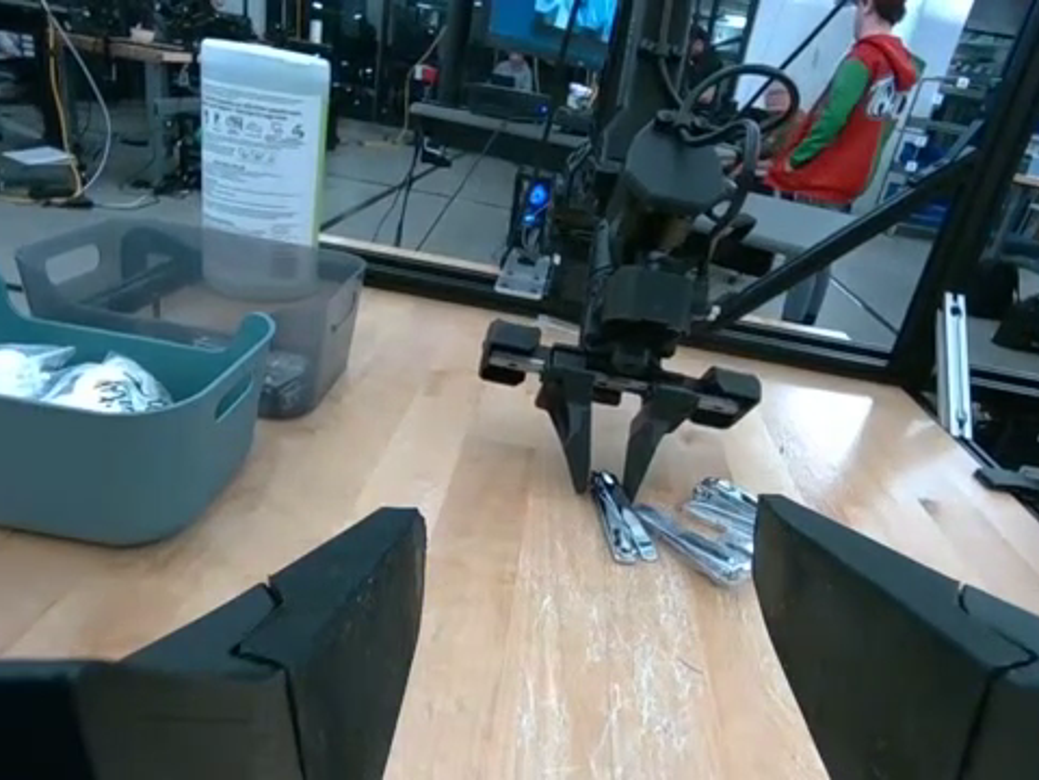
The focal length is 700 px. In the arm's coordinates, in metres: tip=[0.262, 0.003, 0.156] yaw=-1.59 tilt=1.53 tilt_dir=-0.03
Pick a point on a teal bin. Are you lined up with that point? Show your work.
Teal bin: pixel (20, 464)
Where the gripper would land if lowered vertically: below the image
Offset right in the image ~ -0.208 m
Offset up in the image ~ 0.168 m
Image right, in the arm's axes = (cos(yaw), sin(yaw)) = (cos(-1.59), sin(-1.59)) = (-0.019, -1.000)
Image up, in the arm's axes = (-sin(yaw), cos(yaw)) = (1.000, -0.019)
Move = offset right * image right + offset up * image up = -0.208 * (-0.019, -1.000) + 0.168 * (1.000, -0.019) = (0.172, 0.205) m
Target = tip + move = (0.262, 0.003) + (0.172, 0.205) = (0.434, 0.208) m
Length of the move = sqrt(0.172**2 + 0.205**2) = 0.268 m
Lined up (within 0.02 m)? 0.268 >= 0.02, so no
